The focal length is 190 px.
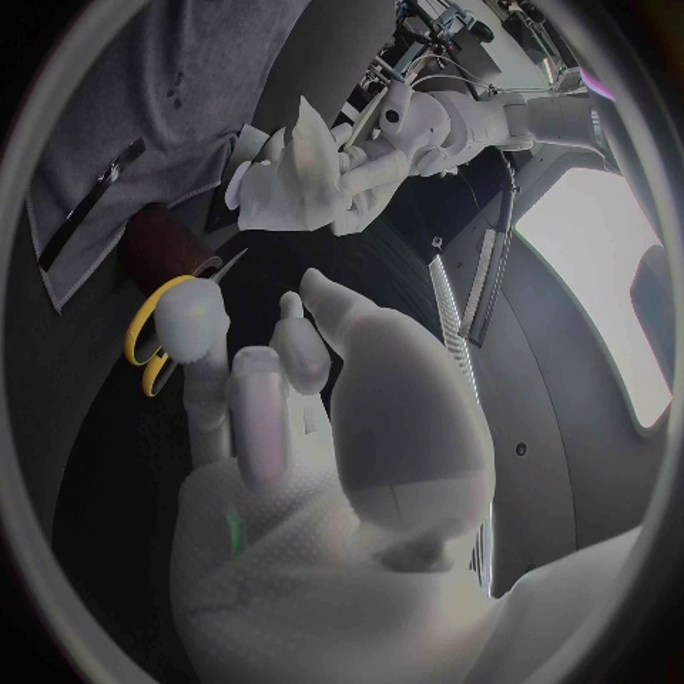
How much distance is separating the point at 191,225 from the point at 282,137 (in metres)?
0.243

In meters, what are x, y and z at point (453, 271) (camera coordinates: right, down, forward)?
(1.294, -0.625, 1.834)

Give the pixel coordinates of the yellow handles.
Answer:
(147, 325)

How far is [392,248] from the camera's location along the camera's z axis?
1.759 m

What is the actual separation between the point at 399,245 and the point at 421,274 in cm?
34.0

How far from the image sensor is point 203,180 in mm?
193

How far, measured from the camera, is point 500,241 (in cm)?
49.0

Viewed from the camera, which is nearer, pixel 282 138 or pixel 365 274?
pixel 282 138

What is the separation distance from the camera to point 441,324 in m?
1.699

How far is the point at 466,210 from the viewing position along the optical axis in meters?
1.814

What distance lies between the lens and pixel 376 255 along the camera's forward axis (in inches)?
59.61

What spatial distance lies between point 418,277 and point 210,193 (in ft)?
6.362

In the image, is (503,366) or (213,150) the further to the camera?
(503,366)

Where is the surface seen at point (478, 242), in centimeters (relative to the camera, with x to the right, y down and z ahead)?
(153.5, -86.2, 164.3)

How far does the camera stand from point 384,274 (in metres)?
1.456

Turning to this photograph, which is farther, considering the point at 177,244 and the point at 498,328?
the point at 498,328

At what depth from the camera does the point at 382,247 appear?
5.414 ft

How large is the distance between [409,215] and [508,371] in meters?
1.742

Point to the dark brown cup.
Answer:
(153,242)
